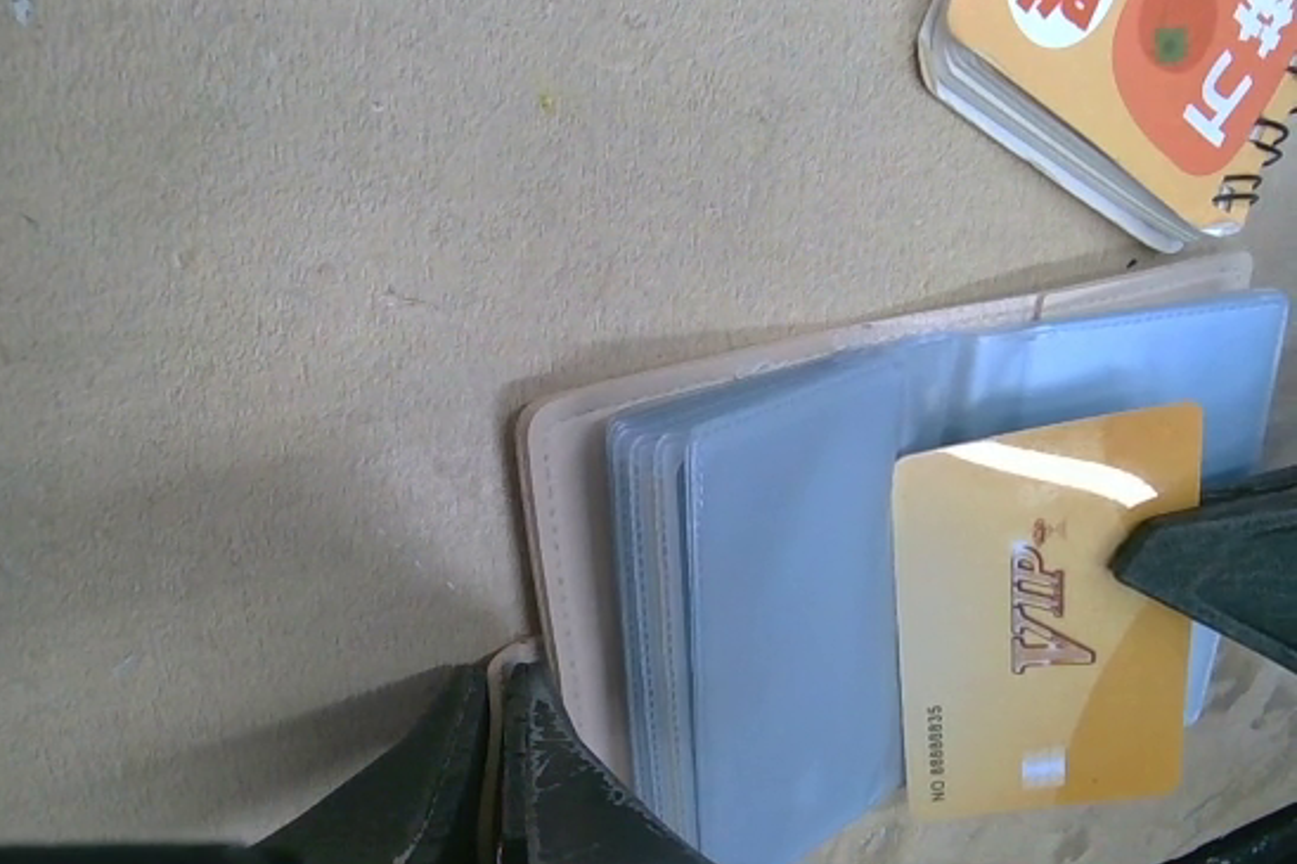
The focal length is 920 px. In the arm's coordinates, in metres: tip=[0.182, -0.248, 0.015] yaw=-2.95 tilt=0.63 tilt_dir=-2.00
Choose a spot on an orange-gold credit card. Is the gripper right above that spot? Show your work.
Orange-gold credit card: at (1042, 668)
Where the gripper would land: (490, 671)
Gap right in the picture ~ 0.104 m
Gap up in the picture ~ -0.010 m
Picture right, in the arm's axes = (cos(yaw), sin(yaw)) = (cos(-2.95), sin(-2.95)) = (-0.982, -0.190)
Picture up, in the arm's axes = (-sin(yaw), cos(yaw)) = (0.190, -0.982)
Move = gap right * picture right + gap up * picture up = 0.104 * (-0.982, -0.190) + (-0.010) * (0.190, -0.982) = (-0.104, -0.010) m
New position = tip + move = (0.182, -0.248) + (-0.104, -0.010) = (0.078, -0.258) m
Distance to move = sqrt((-0.104)**2 + (-0.010)**2) = 0.104 m
Lined up (within 0.02 m)? 0.104 >= 0.02, so no
